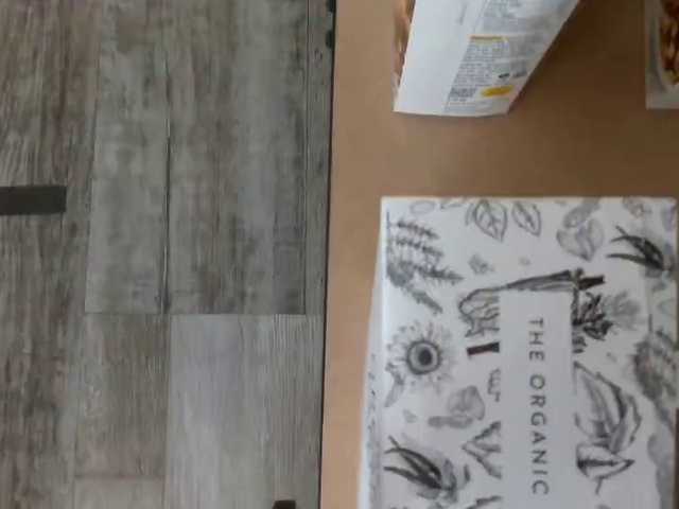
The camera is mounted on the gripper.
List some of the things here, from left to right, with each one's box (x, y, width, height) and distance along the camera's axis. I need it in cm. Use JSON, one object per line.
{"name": "white patterned box", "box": [359, 197, 318, 312], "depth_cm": 13.2}
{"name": "white food package", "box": [394, 0, 184, 117], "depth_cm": 26.0}

